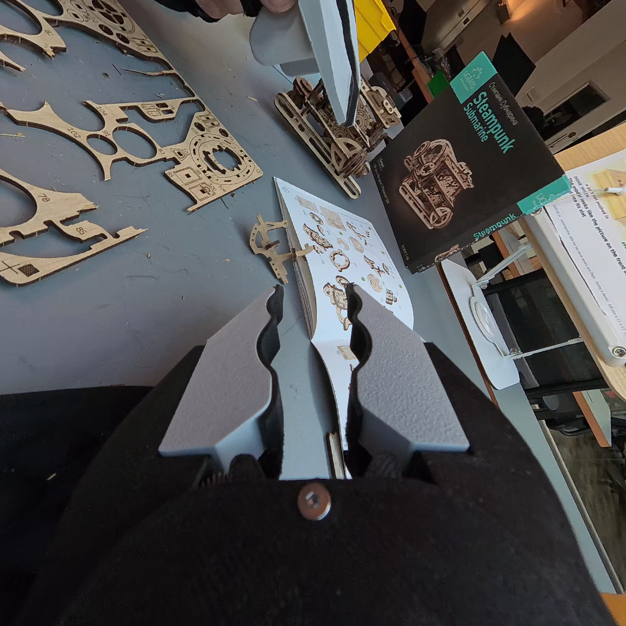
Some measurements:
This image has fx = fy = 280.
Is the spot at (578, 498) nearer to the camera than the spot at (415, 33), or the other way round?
spot at (415, 33)
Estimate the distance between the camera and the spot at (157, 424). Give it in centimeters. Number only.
6.9
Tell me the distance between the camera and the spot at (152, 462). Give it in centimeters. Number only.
6.1
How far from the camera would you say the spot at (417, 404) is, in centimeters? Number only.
7.2
